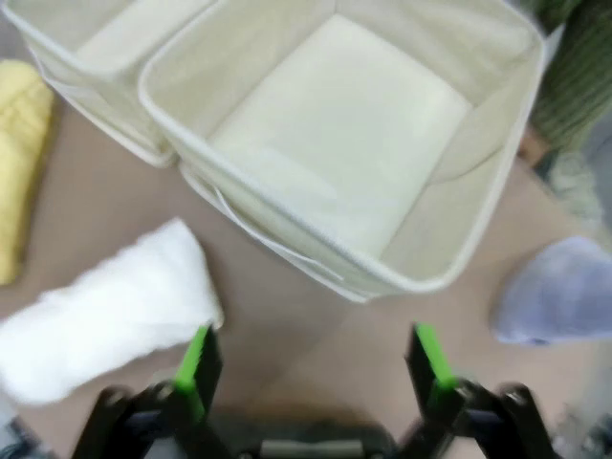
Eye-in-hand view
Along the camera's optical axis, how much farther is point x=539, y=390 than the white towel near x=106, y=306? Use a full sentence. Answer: Point x=539, y=390 is more remote from the camera than the white towel near x=106, y=306 by 11.7 centimetres.
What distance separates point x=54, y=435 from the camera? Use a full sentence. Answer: From where the picture was taken, point x=54, y=435 is about 24.5 centimetres away.
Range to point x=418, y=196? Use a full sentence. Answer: Point x=418, y=196 appears at a camera distance of 33.2 centimetres.
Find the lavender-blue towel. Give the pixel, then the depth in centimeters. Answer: x=559, y=292, 23.6 centimetres
